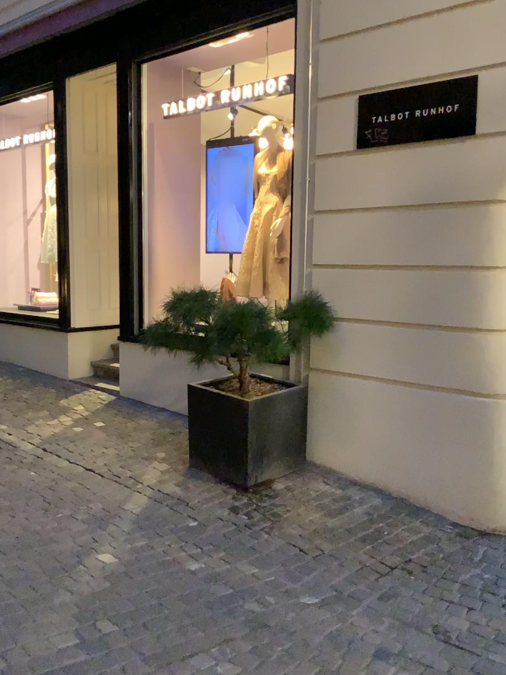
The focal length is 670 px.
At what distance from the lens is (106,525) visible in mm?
3684

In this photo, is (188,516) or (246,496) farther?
(246,496)

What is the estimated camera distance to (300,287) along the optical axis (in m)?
4.78

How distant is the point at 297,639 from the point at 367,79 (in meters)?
3.37

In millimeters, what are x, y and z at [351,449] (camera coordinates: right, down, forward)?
(676, 769, 4683)

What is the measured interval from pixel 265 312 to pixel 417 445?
1.32 meters

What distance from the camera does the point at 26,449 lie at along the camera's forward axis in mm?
4857

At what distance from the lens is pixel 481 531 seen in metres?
3.99

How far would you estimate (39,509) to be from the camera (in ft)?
12.4

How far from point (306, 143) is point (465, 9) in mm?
1292

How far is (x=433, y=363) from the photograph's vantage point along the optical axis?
4.24m

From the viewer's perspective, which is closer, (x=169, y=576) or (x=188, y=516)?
(x=169, y=576)

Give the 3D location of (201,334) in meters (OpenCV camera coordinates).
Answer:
(-0.32, -0.02, 4.18)

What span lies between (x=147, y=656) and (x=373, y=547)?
1573 mm

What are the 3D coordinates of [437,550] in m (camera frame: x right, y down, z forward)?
(1.00, 1.15, 3.70)

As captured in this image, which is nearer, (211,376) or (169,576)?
(169,576)

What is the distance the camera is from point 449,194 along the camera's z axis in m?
4.07

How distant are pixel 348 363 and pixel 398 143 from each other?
58.1 inches

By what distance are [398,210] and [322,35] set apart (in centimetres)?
137

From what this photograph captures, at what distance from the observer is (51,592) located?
289cm

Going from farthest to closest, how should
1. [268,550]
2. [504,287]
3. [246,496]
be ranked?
1. [246,496]
2. [504,287]
3. [268,550]

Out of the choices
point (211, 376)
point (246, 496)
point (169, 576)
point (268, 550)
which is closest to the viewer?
point (169, 576)

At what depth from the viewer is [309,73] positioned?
4.66 metres
